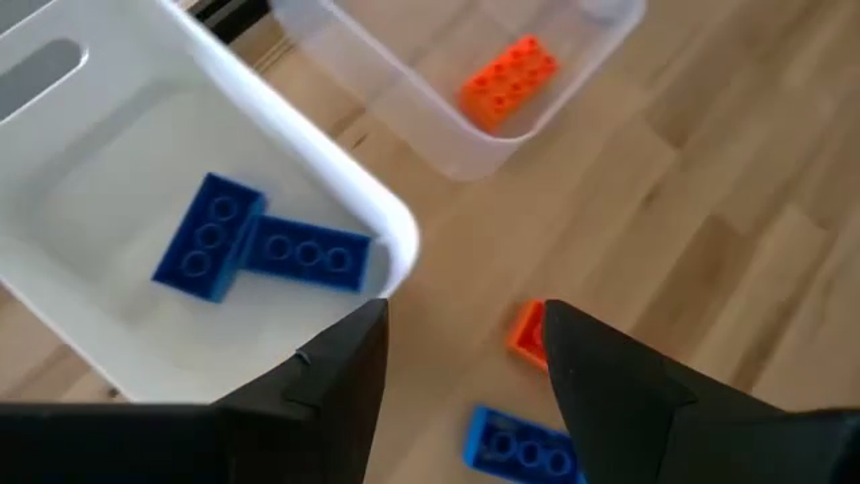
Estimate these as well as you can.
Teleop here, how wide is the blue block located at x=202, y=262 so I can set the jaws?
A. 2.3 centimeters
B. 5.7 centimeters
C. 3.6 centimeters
C.
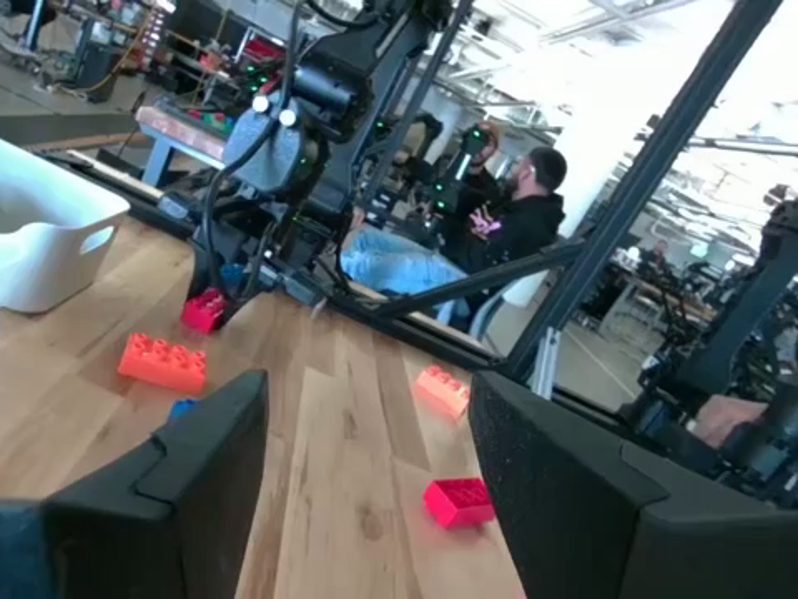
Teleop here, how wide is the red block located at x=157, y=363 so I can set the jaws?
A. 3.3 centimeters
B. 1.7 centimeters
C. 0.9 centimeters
A.
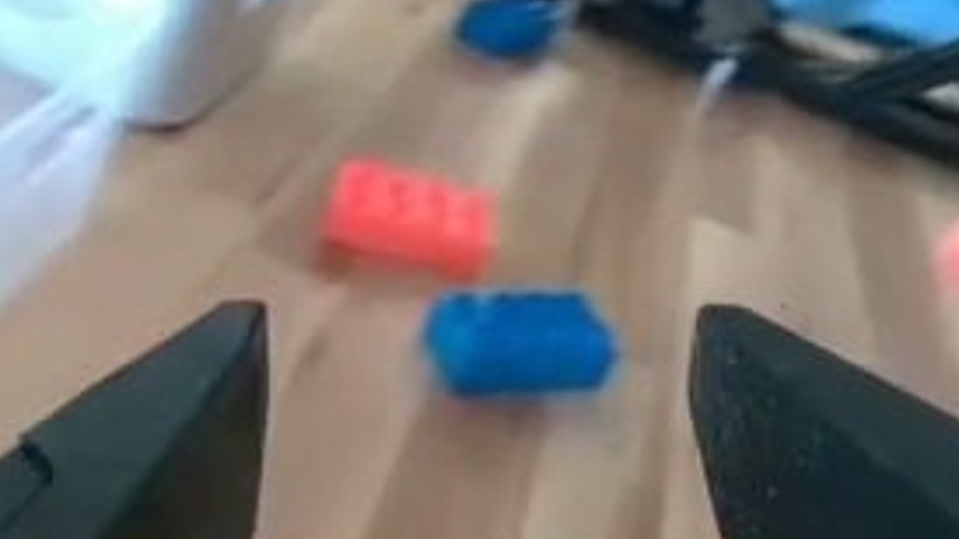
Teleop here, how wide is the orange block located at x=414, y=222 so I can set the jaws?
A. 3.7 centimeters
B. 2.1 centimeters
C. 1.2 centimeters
A.
